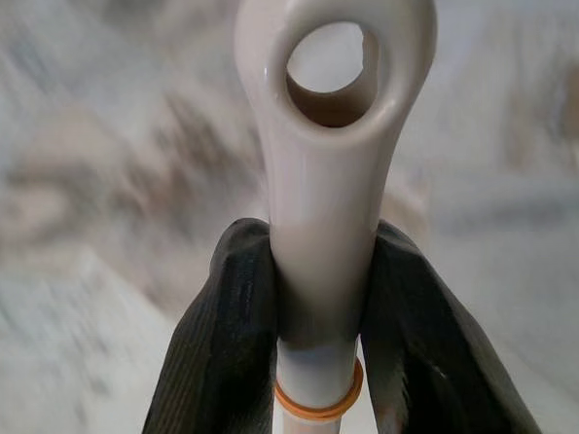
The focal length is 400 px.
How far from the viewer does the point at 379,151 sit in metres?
0.063

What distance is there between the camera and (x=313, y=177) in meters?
0.063

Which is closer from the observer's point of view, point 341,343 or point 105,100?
point 341,343

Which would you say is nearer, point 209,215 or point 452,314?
point 452,314

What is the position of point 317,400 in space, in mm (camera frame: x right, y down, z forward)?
(7, 47, 102)

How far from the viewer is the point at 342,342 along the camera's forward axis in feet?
0.293

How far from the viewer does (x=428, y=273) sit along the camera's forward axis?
0.072 metres

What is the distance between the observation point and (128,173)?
2.811 ft

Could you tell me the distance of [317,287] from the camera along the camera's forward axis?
0.250 ft

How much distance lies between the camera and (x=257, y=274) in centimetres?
6.7

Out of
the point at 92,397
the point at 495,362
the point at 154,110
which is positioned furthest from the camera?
the point at 154,110

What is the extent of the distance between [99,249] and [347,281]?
2.806 feet

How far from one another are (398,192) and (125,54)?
71.7 centimetres

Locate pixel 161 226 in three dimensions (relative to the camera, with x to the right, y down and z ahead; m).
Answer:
(-0.261, 0.019, 0.809)

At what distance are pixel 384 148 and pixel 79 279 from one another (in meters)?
0.891

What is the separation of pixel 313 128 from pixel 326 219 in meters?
0.016

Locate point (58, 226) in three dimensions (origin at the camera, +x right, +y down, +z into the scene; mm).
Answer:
(-503, 20, 865)

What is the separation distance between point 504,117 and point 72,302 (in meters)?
0.947

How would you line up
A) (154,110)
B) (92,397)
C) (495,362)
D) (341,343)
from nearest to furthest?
(495,362) → (341,343) → (92,397) → (154,110)

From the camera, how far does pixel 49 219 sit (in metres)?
0.876

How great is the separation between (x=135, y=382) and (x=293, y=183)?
0.781m

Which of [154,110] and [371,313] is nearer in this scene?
[371,313]

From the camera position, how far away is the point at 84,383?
75.3 centimetres
